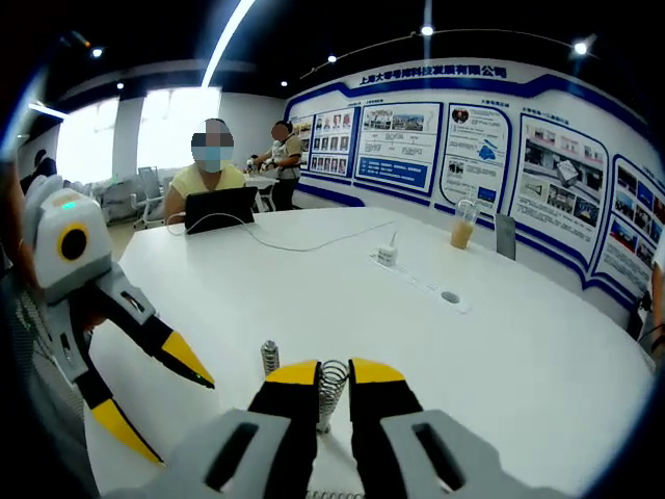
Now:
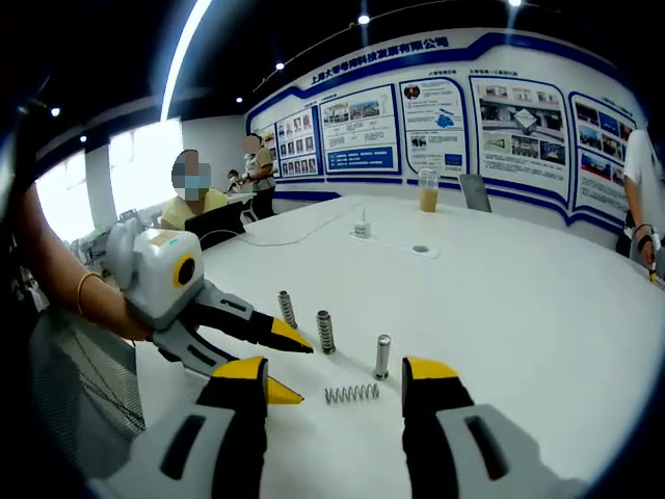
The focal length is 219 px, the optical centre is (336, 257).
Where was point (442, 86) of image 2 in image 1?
[491, 117]
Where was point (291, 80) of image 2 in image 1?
[340, 76]
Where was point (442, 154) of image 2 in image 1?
[476, 186]
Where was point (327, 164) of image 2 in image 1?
[358, 169]
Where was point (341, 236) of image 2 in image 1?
[360, 256]
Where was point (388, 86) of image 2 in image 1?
[436, 104]
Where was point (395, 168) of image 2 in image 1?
[425, 189]
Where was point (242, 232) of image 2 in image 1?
[250, 221]
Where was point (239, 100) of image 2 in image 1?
[284, 84]
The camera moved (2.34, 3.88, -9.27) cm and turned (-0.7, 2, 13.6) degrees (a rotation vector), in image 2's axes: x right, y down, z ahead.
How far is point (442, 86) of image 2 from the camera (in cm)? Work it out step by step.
In image 1: (491, 117)
Lens distortion: too large to triangulate
Depth by eye: about 142.6 cm
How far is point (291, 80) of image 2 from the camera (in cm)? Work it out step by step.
In image 1: (340, 76)
Lens distortion: too large to triangulate
Depth by eye: about 263.0 cm
